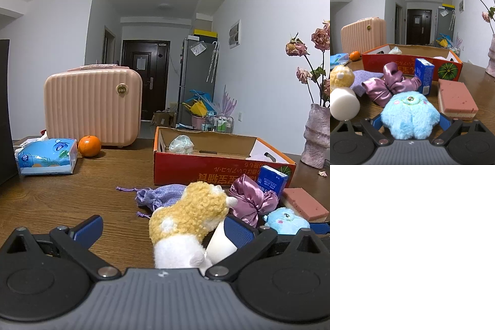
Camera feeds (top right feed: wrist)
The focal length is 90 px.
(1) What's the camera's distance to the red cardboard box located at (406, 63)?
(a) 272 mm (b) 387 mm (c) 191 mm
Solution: a
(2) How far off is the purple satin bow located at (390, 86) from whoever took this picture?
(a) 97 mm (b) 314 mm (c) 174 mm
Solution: c
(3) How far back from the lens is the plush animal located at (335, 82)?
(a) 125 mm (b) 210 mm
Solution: a
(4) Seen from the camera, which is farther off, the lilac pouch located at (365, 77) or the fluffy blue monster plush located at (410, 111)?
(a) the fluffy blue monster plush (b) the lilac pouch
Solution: b
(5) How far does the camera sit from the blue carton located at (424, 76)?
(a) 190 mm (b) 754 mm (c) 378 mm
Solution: a
